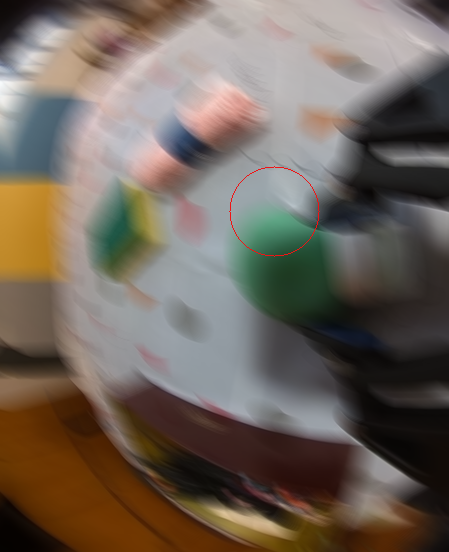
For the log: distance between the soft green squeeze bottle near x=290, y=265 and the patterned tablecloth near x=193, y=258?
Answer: 10.4 centimetres
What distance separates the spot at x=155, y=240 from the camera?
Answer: 20.2 centimetres
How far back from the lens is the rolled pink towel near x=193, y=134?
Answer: 13.4 centimetres
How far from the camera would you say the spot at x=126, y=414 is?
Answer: 18.1 centimetres
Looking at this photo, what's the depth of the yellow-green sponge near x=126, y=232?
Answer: 18.5 centimetres
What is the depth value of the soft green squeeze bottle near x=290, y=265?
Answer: 9.2 centimetres
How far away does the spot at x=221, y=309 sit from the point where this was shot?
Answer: 16.2 centimetres
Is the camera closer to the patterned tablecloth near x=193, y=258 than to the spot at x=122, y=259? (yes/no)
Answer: Yes
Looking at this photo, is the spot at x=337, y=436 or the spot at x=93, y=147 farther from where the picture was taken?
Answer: The spot at x=93, y=147
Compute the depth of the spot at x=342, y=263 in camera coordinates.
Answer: 8.0 centimetres
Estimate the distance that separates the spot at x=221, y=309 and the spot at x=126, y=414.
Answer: 17.9 centimetres
